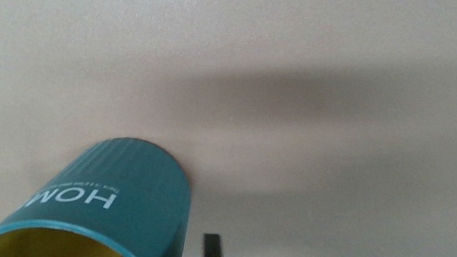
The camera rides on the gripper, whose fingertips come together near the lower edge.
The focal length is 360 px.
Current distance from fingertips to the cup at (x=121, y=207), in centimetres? 4 centimetres
